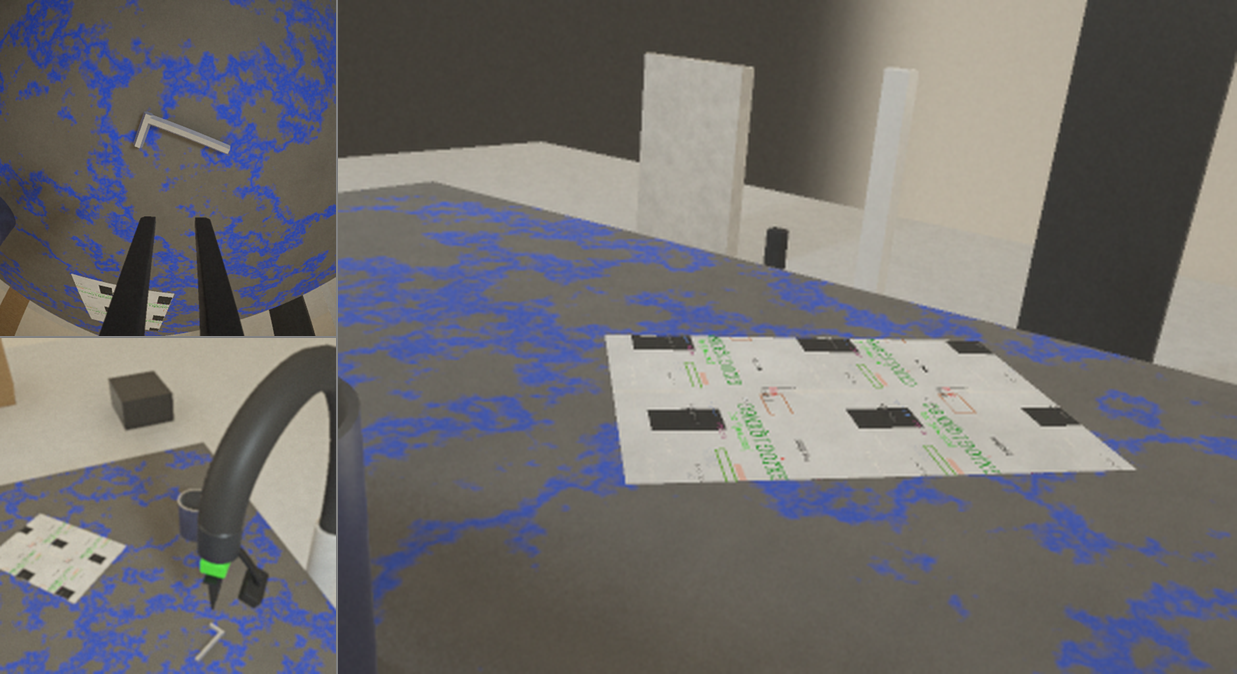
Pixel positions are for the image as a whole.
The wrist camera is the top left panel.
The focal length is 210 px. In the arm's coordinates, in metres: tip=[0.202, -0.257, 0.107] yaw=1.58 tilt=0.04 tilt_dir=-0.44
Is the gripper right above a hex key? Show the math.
Hex key: at (177, 129)
Spot straight below the gripper: (179, 129)
Error right in the image: about -0.002 m
Error up in the image: about -0.001 m
Image right, in the arm's axes = (cos(yaw), sin(yaw)) = (cos(1.58), sin(1.58)) = (-0.009, 1.000)
Image up, in the arm's axes = (-sin(yaw), cos(yaw)) = (-1.000, -0.009)
Move = error right * image right + error up * image up = -0.002 * (-0.009, 1.000) + (-0.001) * (-1.000, -0.009) = (0.001, -0.002) m
New position = tip + move = (0.202, -0.257) + (0.001, -0.002) = (0.203, -0.259) m
Length of the move = sqrt(0.001^2 + (-0.002)^2) = 0.002 m
Lined up (within 0.02 m)? 0.002 < 0.02, so yes
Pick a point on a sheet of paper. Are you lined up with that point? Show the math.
Sheet of paper: at (102, 295)
Spot straight below the gripper: (179, 129)
Error right in the image: about -0.159 m
Error up in the image: about -0.372 m
Image right, in the arm's axes = (cos(yaw), sin(yaw)) = (cos(1.58), sin(1.58)) = (-0.009, 1.000)
Image up, in the arm's axes = (-sin(yaw), cos(yaw)) = (-1.000, -0.009)
Move = error right * image right + error up * image up = -0.159 * (-0.009, 1.000) + (-0.372) * (-1.000, -0.009) = (0.373, -0.156) m
New position = tip + move = (0.202, -0.257) + (0.373, -0.156) = (0.575, -0.413) m
Length of the move = sqrt(0.373^2 + (-0.156)^2) = 0.404 m
Lined up (within 0.02 m)? 0.404 >= 0.02, so no
